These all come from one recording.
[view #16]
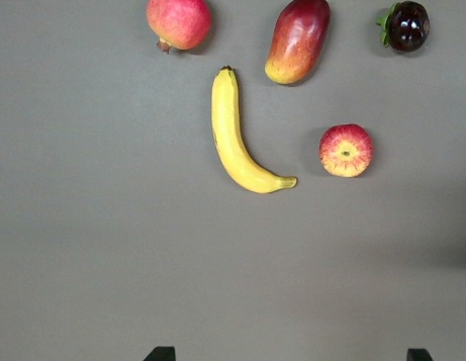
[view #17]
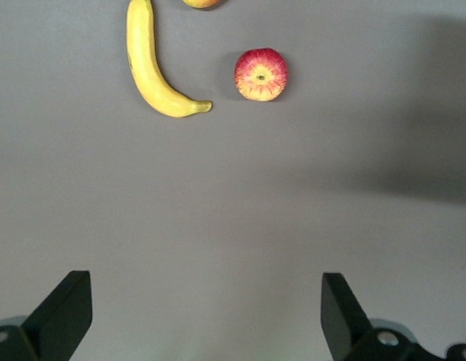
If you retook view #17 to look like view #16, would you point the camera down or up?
up
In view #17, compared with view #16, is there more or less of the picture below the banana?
more
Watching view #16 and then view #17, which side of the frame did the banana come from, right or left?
right
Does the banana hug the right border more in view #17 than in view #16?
no
